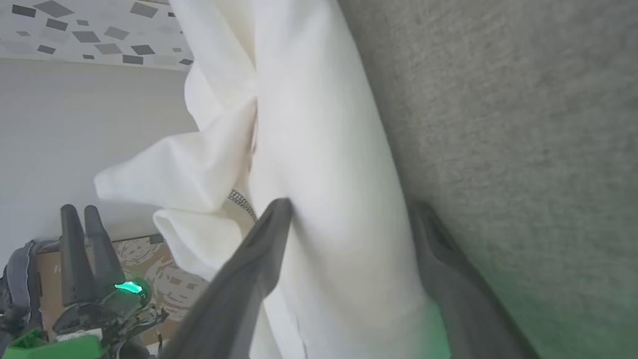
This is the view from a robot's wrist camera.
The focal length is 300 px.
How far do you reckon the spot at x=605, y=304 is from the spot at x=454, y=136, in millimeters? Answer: roughly 50 millimeters
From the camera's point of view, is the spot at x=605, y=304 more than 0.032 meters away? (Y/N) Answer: Y
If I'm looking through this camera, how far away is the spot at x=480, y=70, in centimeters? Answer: Around 7.1 centimeters.
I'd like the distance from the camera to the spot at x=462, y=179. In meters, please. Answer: It's about 0.083 meters away.
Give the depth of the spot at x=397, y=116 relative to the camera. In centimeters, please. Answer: Approximately 10.1 centimeters.
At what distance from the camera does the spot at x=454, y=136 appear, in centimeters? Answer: 8.2 centimeters, roughly.
